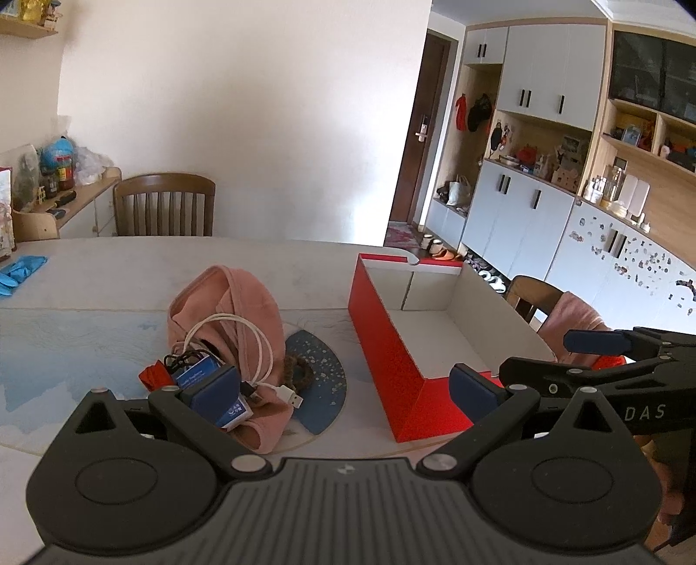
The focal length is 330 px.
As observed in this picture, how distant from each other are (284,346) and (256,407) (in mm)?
88

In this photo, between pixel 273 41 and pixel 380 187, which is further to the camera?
pixel 380 187

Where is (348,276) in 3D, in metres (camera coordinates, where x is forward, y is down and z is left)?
(0.683, -0.028, -0.008)

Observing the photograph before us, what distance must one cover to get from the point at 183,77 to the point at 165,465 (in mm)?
1418

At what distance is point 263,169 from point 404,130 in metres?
0.672

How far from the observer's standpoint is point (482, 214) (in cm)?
251.2

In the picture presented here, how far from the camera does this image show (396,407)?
0.353 metres

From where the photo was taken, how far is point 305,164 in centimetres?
134.5

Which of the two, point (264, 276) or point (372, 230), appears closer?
point (264, 276)

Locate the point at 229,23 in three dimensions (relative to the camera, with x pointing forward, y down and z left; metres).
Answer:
(0.912, -1.060, 0.456)

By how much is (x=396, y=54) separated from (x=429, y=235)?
78.59 inches

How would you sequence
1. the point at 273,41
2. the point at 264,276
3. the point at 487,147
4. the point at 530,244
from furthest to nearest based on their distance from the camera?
the point at 487,147 > the point at 530,244 > the point at 273,41 > the point at 264,276

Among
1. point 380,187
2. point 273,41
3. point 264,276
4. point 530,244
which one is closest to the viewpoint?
point 264,276

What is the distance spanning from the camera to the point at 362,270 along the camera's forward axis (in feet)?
1.613

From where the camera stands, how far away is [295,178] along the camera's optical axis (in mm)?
1365

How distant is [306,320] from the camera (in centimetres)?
52.9

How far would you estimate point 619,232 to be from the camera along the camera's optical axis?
4.451 feet

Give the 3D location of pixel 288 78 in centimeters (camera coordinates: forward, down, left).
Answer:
(112.0, -86.3, 22.9)

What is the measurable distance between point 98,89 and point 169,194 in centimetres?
60.7

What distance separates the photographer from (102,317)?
1.402ft

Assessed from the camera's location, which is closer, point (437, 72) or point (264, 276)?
point (264, 276)

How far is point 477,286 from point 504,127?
2.506 meters

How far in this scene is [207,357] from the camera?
1.038ft
